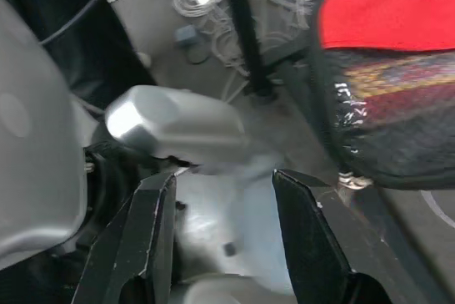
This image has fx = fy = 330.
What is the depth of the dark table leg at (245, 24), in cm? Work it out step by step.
Real size ≈ 6.2 cm
Opposite edges: (234, 27), (254, 22)
Apparent size = √((254 − 234)² + (27 − 22)²) = 21 px
Depth = focal length × real size / apparent size = 330 × 6.2 / 21 = 97.4 cm
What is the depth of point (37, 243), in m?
0.154
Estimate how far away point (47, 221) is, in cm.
15.7
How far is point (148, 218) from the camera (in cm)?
7.2
